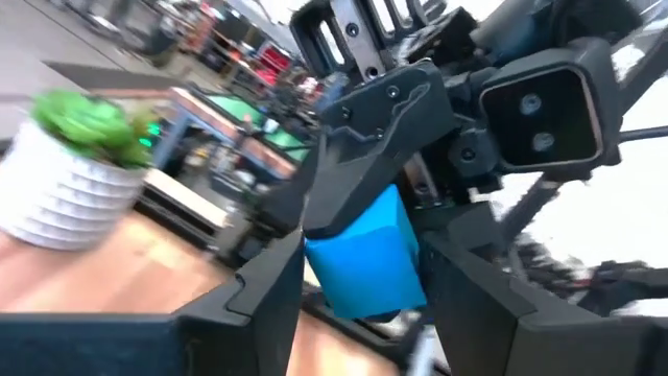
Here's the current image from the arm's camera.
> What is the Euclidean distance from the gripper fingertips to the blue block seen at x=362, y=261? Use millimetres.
6 mm
